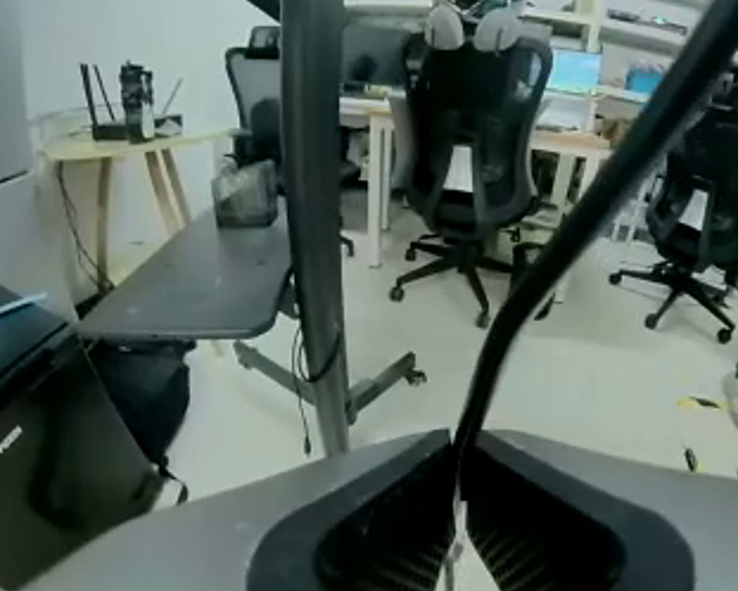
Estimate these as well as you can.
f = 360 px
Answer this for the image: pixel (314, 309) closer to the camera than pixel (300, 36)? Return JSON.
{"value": false}
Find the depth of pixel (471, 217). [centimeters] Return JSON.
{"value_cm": 119.6}
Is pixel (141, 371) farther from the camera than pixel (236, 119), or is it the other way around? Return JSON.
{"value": "pixel (236, 119)"}
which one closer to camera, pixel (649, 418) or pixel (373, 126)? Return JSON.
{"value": "pixel (649, 418)"}
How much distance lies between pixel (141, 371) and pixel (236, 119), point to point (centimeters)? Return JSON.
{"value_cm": 139.7}
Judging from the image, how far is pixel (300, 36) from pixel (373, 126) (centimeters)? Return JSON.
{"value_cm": 119.8}
